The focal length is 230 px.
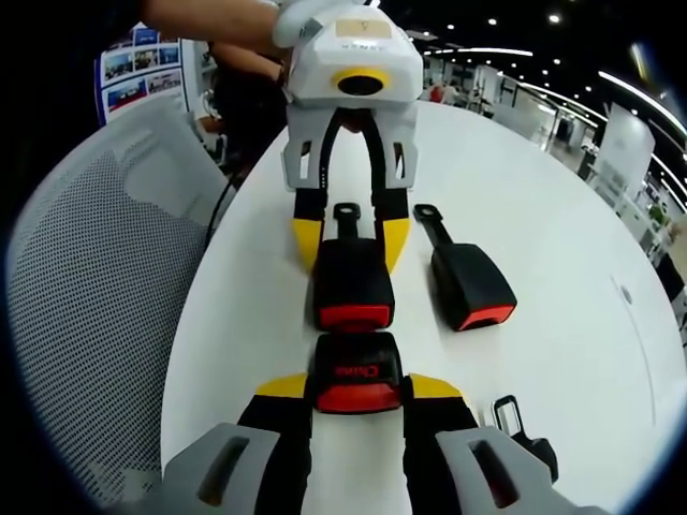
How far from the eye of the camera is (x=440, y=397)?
3.04 inches

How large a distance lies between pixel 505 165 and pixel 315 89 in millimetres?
515

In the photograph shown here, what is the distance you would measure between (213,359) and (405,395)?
13.2 centimetres

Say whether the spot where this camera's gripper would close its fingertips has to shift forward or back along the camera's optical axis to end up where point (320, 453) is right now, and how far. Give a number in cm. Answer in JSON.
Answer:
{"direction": "back", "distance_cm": 2.6}

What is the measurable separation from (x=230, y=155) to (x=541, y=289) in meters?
1.605

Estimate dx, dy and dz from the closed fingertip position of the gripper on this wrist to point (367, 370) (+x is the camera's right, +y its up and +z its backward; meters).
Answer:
(0.005, 0.009, 0.019)

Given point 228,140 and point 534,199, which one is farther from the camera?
point 228,140

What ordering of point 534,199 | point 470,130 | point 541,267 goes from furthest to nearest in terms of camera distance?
1. point 470,130
2. point 534,199
3. point 541,267

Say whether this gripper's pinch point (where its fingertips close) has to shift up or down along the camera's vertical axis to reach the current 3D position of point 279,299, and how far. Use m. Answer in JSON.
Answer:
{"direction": "up", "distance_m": 0.035}

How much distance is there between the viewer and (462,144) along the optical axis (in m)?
0.469

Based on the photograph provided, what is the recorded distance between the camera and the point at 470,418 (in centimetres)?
6.0

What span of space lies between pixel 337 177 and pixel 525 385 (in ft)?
1.062

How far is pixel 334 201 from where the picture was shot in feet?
0.858

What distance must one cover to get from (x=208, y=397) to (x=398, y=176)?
8.38 inches

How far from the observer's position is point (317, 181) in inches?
5.90

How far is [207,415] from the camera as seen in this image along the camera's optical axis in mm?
106

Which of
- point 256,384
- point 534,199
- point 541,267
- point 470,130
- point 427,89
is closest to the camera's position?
point 256,384

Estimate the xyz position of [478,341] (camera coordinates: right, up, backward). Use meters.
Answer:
(0.097, -0.058, -0.146)

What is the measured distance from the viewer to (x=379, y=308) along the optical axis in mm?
134

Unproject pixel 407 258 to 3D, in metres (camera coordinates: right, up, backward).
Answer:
(0.052, 0.007, -0.202)

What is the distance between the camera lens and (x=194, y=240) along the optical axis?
21.7 cm

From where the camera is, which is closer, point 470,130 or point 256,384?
point 256,384

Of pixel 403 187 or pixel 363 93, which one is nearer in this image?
pixel 363 93

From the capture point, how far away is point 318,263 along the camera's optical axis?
16.2 cm

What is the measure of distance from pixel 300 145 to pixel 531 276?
25.3 centimetres

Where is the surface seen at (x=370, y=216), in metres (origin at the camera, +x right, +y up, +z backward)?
(0.022, 0.054, -0.243)

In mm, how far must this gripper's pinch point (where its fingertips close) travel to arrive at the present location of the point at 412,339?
48
